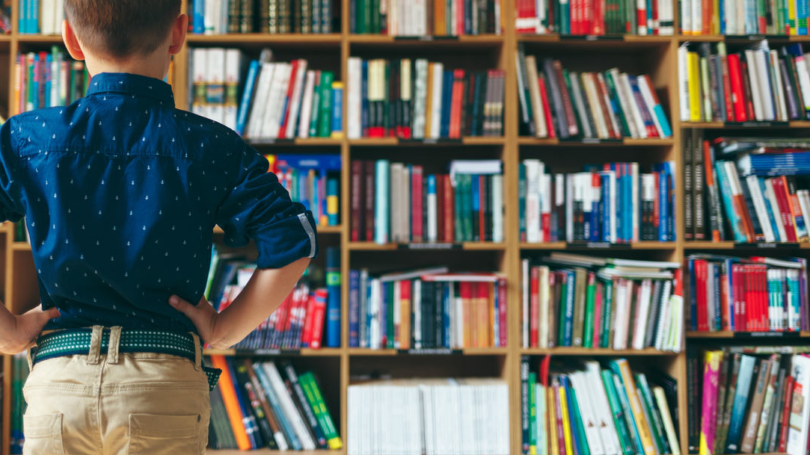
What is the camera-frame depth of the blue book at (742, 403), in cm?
250.0
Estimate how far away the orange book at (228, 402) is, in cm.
252.7
